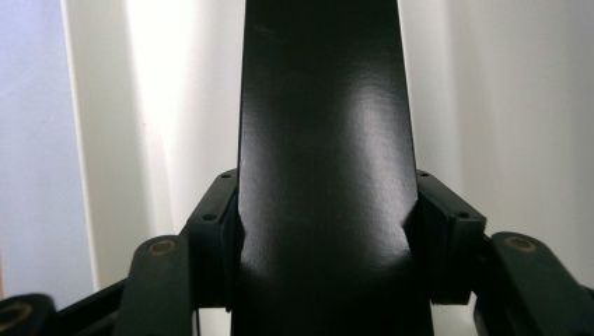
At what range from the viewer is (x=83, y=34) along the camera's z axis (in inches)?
5.48

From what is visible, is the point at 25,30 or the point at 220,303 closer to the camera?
the point at 220,303

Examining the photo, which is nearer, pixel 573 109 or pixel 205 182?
pixel 573 109

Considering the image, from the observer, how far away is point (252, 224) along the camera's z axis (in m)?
0.081

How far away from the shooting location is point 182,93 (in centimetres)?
16.6

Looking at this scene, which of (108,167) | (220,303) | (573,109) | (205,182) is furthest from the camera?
(205,182)

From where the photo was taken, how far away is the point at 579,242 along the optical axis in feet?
0.394

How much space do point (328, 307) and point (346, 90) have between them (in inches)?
2.32

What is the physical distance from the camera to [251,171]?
0.273 feet

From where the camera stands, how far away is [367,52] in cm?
9.0

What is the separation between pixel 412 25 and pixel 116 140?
0.176 metres

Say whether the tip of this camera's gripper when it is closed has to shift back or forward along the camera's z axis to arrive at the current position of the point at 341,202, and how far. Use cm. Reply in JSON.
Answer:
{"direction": "back", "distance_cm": 3.1}

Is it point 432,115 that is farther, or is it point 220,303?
point 432,115

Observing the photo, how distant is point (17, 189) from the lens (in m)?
0.158

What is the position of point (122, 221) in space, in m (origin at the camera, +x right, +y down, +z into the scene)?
(-0.088, 0.027, 0.154)

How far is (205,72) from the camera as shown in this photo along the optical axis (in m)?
0.167

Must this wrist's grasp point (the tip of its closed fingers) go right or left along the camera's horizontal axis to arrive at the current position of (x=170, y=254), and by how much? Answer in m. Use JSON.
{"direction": "left", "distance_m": 0.035}

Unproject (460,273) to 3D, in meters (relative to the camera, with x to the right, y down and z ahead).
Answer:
(0.039, 0.025, 0.072)

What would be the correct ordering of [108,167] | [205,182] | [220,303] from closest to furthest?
[220,303] < [108,167] < [205,182]

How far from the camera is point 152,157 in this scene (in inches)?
6.50

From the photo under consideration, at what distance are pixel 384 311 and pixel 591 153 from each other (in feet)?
0.342

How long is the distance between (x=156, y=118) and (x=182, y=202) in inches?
1.89

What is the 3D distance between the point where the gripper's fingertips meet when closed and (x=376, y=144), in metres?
0.033

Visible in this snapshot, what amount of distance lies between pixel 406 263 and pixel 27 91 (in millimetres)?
197

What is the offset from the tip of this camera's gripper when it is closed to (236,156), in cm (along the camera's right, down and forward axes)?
(-4.2, -1.3, 5.8)

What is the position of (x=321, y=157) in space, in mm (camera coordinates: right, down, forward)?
(7, -3, 84)

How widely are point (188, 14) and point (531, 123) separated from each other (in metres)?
0.178
